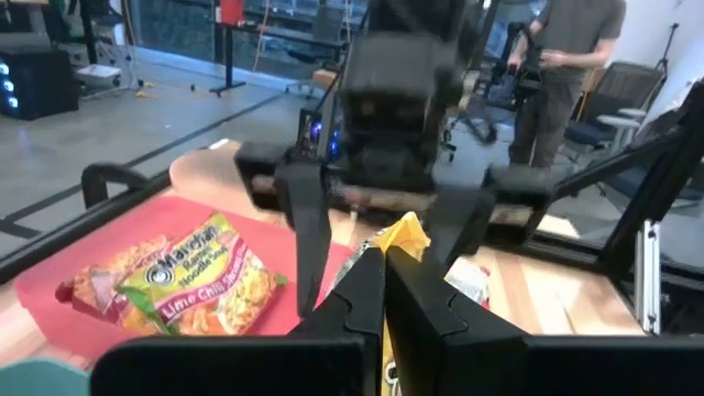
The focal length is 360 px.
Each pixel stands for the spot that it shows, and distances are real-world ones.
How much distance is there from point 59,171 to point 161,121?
44.12 inches

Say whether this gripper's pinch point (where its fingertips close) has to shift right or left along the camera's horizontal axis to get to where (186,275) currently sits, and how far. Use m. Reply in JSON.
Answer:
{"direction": "left", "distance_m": 0.164}

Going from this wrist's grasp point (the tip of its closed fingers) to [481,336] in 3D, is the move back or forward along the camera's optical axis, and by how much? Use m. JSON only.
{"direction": "back", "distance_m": 0.052}

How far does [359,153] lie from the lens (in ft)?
0.705

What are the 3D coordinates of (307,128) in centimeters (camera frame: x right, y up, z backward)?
(-32.6, 51.2, -248.7)

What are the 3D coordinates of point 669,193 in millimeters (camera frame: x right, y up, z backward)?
(434, 12, -486)

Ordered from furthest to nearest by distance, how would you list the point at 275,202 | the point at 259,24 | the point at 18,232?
the point at 259,24
the point at 18,232
the point at 275,202

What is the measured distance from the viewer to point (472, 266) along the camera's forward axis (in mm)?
470

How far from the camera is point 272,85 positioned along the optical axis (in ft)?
14.736

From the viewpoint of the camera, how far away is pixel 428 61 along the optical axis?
0.174 metres

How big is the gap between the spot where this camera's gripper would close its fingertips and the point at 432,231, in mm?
84

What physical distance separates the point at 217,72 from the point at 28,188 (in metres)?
3.140

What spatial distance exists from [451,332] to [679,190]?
23.74 inches

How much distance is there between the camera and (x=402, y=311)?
0.081 m

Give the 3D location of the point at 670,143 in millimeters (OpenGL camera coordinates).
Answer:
(411, 76, -459)

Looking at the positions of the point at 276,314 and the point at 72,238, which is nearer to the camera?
the point at 276,314

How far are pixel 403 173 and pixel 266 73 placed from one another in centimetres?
468.3

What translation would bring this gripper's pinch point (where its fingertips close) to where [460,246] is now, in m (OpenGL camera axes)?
(0.046, -0.005, -0.079)

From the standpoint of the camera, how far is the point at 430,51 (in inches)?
6.94

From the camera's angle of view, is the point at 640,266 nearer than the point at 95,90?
Yes

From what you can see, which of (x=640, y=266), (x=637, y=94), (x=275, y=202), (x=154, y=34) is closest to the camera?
(x=275, y=202)

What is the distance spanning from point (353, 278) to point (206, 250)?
0.310m

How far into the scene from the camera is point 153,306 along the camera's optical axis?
29.6 cm

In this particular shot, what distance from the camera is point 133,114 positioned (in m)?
3.196

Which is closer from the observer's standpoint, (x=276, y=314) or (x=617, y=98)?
(x=276, y=314)

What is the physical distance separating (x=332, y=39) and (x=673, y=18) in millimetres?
3110

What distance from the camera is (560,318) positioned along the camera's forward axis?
1.496ft
